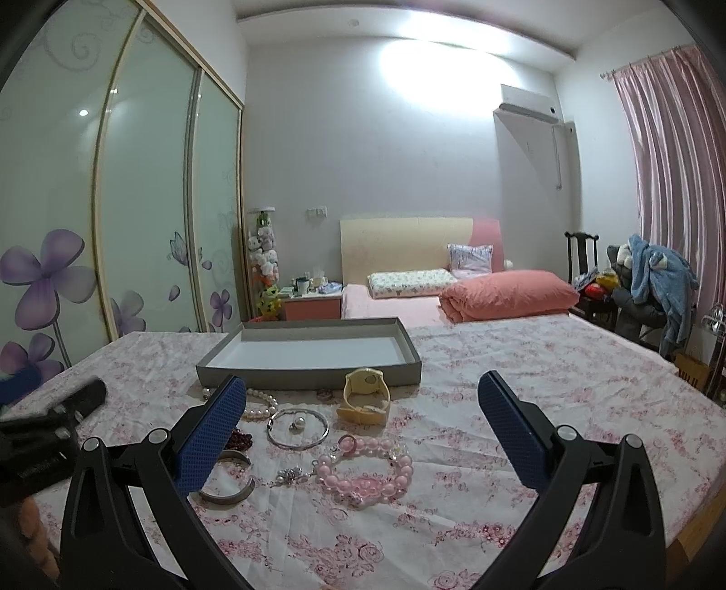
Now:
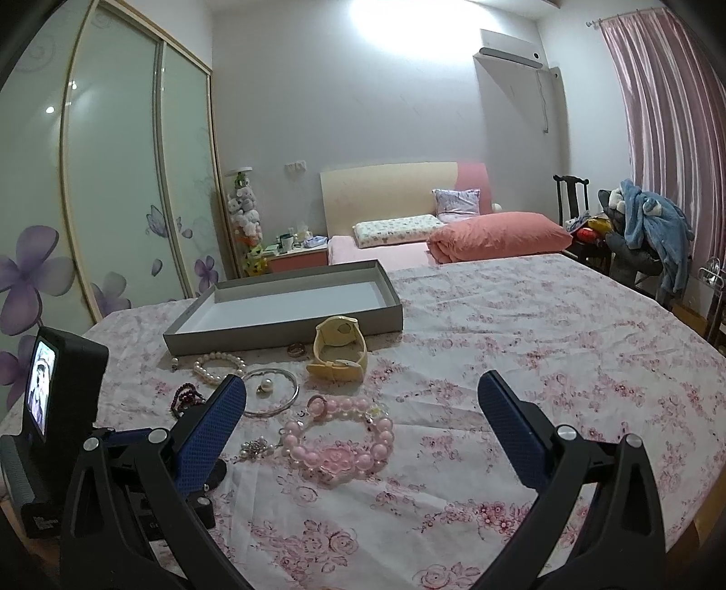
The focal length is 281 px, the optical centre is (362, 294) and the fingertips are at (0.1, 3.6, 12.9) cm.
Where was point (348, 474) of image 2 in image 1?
[374, 499]
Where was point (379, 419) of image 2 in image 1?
[400, 456]
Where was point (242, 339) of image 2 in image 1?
[272, 380]
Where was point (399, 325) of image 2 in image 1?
[417, 379]
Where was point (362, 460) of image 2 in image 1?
[387, 488]
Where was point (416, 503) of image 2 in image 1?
[431, 523]
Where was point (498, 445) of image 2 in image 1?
[499, 480]
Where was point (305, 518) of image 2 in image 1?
[337, 534]
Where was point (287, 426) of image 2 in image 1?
[321, 458]
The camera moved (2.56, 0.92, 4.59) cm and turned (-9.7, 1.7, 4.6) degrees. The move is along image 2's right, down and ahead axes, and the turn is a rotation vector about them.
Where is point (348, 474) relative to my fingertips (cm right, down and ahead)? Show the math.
In image 1: (374, 499)
Lens distortion: too large to triangulate
Estimated depth ≈ 16.4 cm
Right of the camera ≈ -1.0 cm
Down from the camera ≈ 12.3 cm
From the fingertips = (right, down, depth) - fingertips = (-1.0, 12.3, 16.4) - (0.1, 3.6, 12.9) = (-1.1, 8.7, 3.5) cm
Would the fingertips close on that exact spot? no
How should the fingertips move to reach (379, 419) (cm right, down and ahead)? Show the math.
In image 1: (400, 456)
Lens distortion: too large to triangulate
Estimated depth ≈ 21.0 cm
Right of the camera ≈ 1.3 cm
Down from the camera ≈ 10.0 cm
From the fingertips = (right, down, depth) - fingertips = (1.3, 10.0, 21.0) - (0.1, 3.6, 12.9) = (1.2, 6.4, 8.1) cm
Would the fingertips close on that exact spot? no
